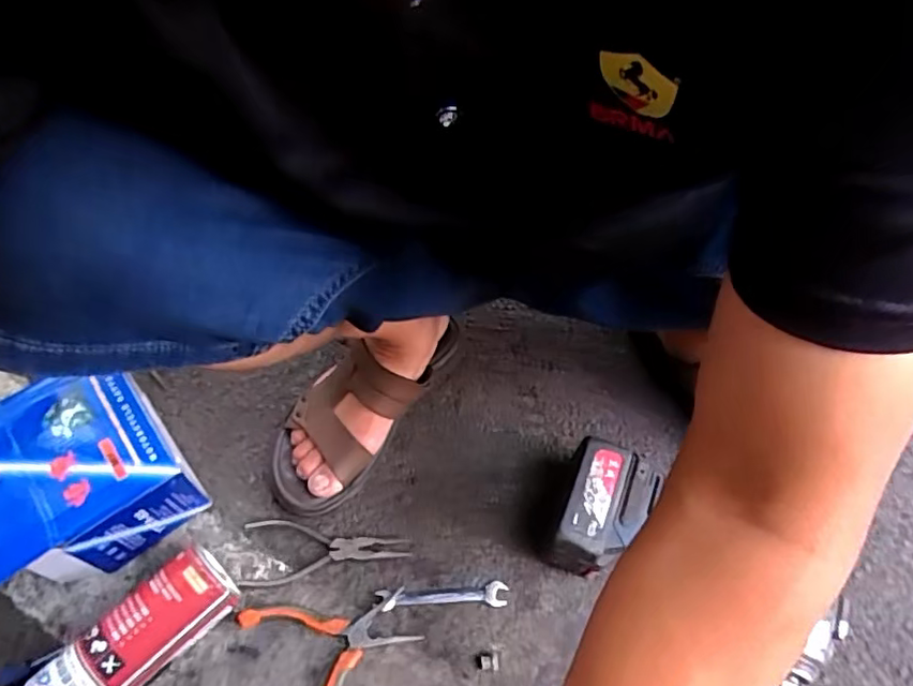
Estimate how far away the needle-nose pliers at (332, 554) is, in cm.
57.8
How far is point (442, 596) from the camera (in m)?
0.564
